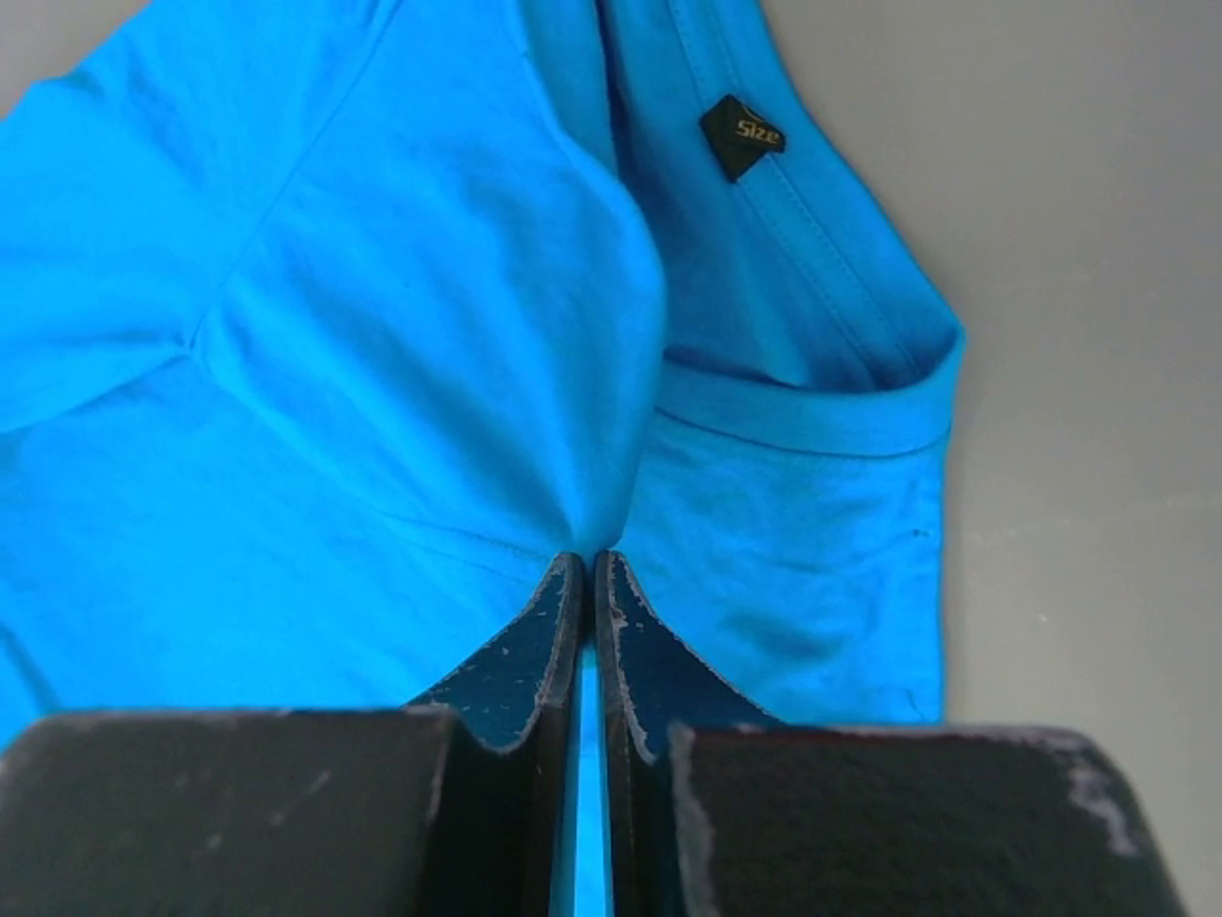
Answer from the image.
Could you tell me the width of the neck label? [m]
0.013 m

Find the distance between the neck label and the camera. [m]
0.177 m

